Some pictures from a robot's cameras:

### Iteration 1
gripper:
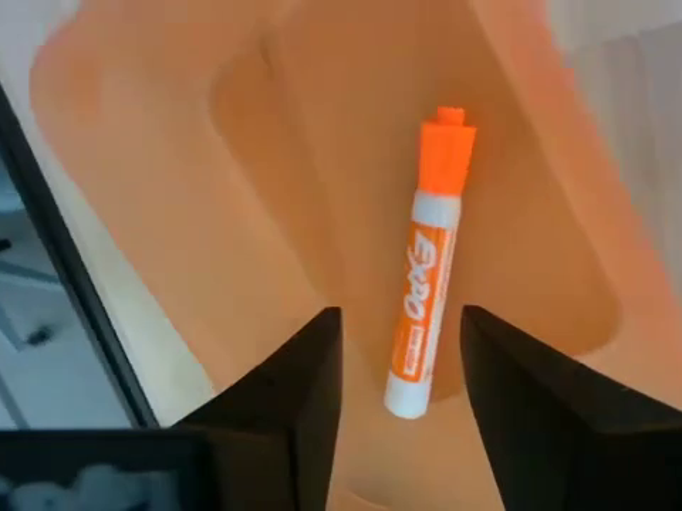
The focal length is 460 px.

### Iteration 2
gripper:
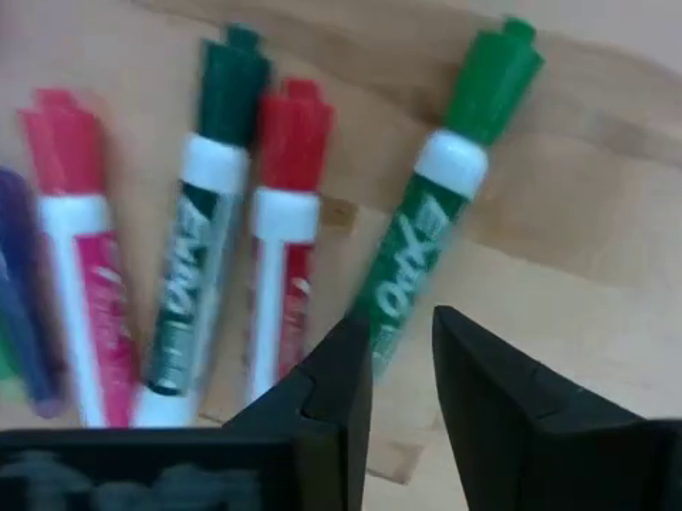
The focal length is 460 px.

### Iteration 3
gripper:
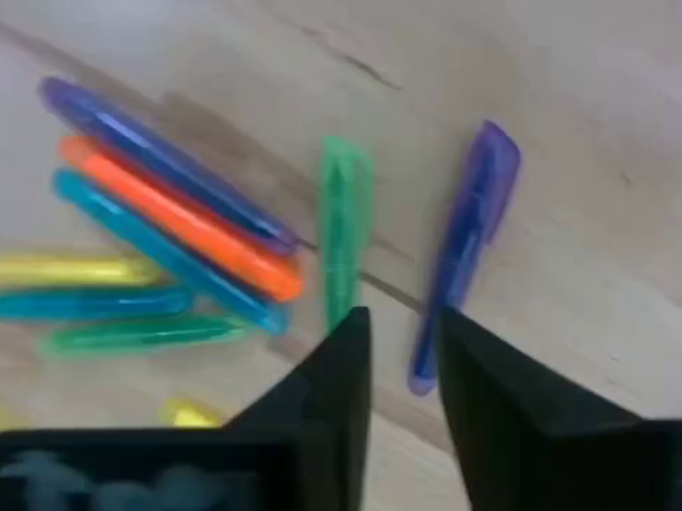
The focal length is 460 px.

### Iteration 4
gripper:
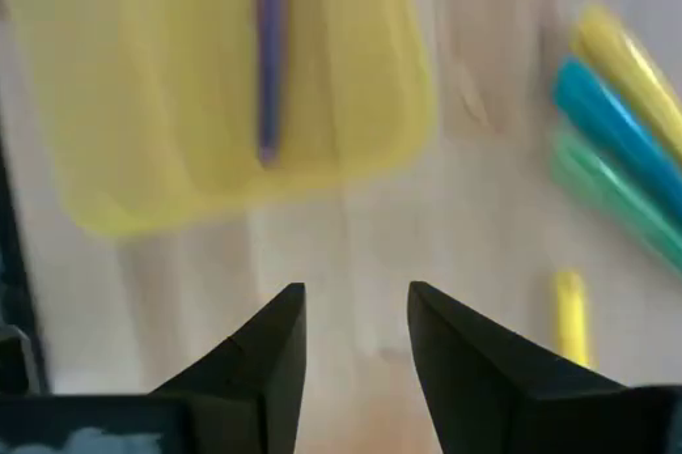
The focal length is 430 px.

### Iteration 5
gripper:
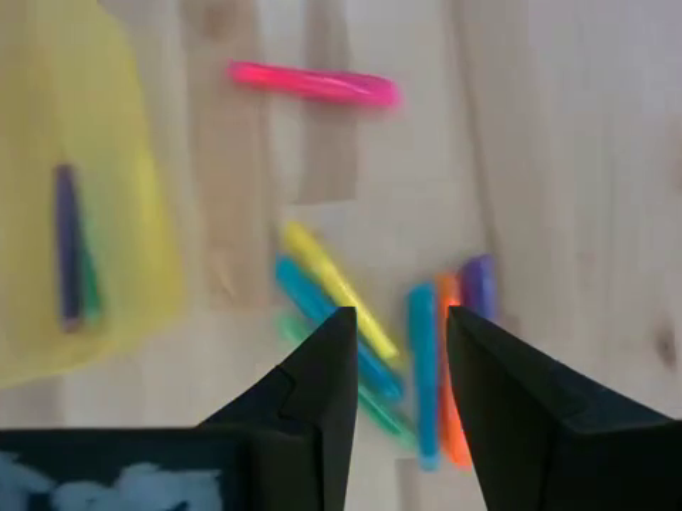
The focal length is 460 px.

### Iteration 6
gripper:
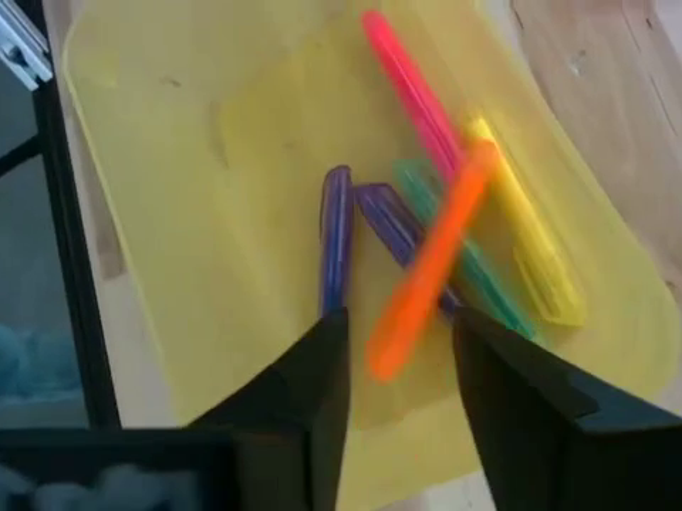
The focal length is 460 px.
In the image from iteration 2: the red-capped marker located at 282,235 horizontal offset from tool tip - Left by 34 mm
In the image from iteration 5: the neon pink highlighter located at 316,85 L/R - Left
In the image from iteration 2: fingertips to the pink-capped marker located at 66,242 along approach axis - 29 mm
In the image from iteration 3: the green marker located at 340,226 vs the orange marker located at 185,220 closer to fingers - The green marker
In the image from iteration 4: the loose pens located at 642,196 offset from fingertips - Right by 104 mm, up by 14 mm and forward by 52 mm
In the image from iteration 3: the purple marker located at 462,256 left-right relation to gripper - Right
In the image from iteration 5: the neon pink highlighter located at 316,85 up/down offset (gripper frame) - Up by 52 mm
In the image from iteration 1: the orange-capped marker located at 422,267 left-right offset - Right by 9 mm
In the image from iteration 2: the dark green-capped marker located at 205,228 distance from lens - 129 mm
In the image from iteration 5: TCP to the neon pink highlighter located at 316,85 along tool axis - 139 mm
